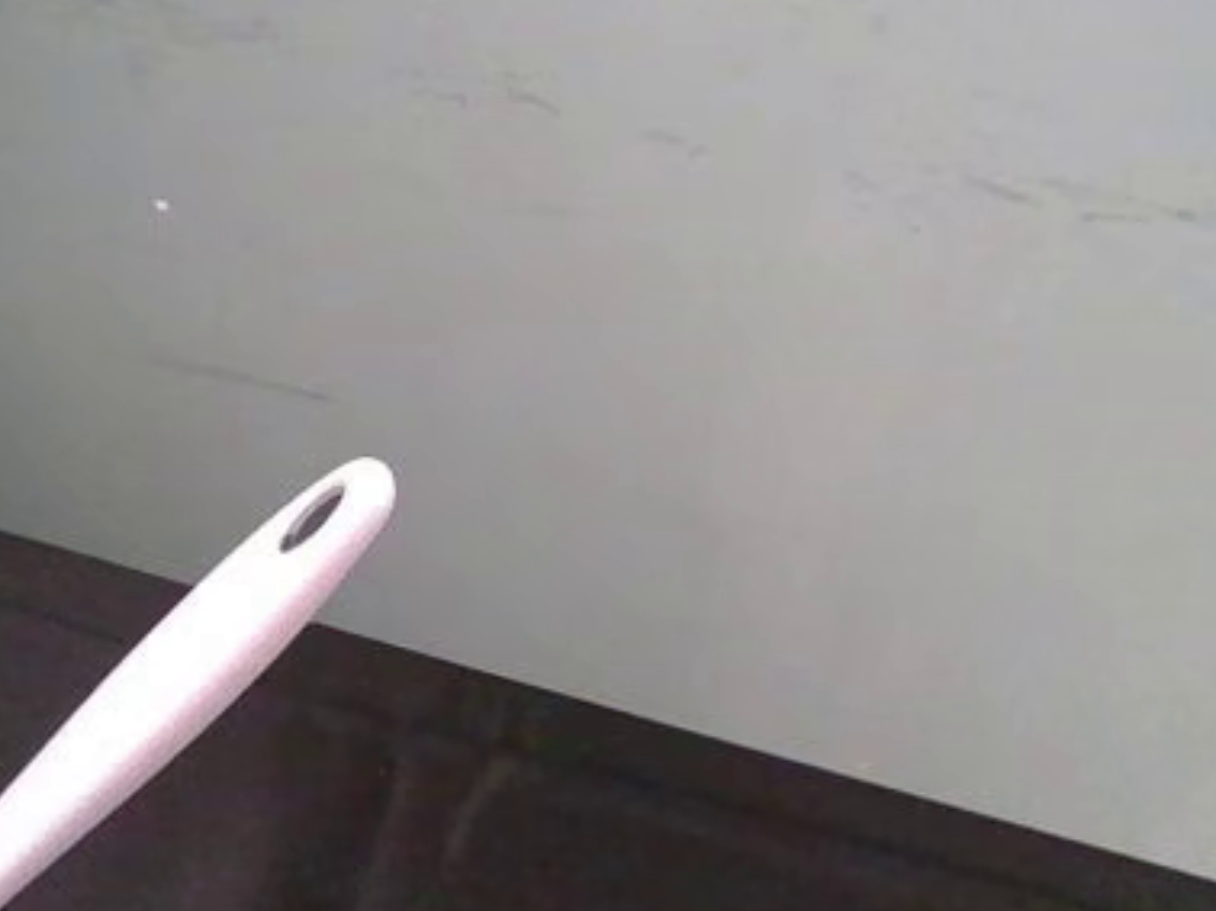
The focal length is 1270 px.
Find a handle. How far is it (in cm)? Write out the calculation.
Position in the image: (239, 616)
Edge pixels: (30, 764), (92, 826)
Span in the image = √((92 − 30)² + (826 − 764)²) = 88 px
Actual span ≈ 1.1 cm
Depth = focal length × actual span ÷ span in the image = 1270 × 1.1 ÷ 88 = 15.9 cm
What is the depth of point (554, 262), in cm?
66.2
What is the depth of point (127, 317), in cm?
74.2
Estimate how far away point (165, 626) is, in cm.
16.4
